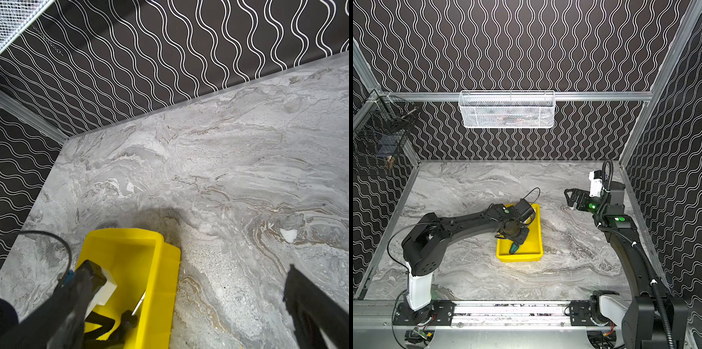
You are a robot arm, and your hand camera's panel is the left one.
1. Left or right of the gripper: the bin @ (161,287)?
Left.
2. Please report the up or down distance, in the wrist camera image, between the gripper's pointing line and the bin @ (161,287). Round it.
0.18 meters down relative to the gripper axis.
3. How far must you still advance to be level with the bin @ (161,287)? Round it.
The bin @ (161,287) is 0.11 meters ahead.
